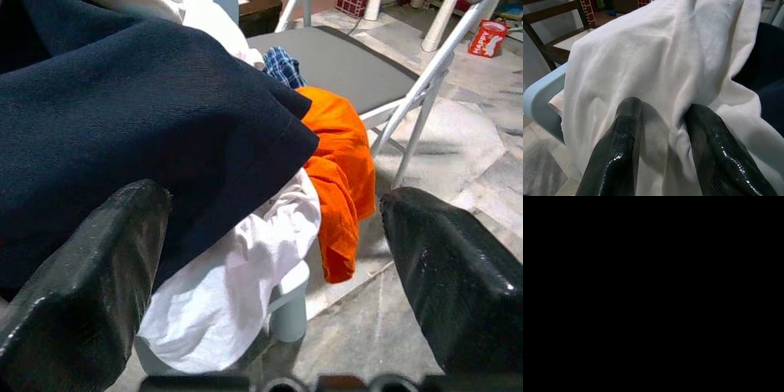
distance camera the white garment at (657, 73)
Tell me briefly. 4.1 inches from the camera.
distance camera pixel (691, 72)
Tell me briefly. 3.8 inches from the camera.
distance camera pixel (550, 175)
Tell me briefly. 32.1 inches from the camera.
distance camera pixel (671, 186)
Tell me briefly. 3.8 inches from the camera.
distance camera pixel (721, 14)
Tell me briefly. 4.4 inches from the camera.
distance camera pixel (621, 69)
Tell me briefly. 4.4 inches from the camera.
